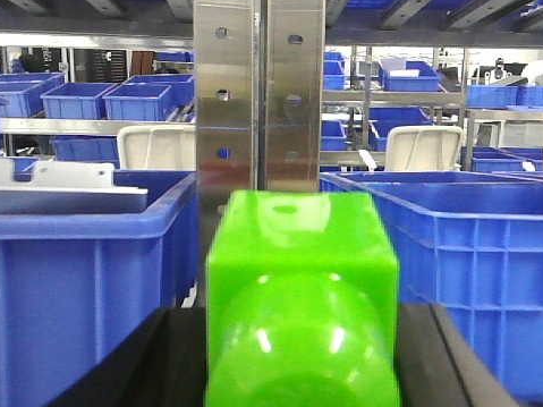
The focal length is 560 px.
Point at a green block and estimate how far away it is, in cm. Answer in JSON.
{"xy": [302, 311], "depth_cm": 7.8}
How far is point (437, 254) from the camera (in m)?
0.433
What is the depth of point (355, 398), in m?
0.075
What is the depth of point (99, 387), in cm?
8.1
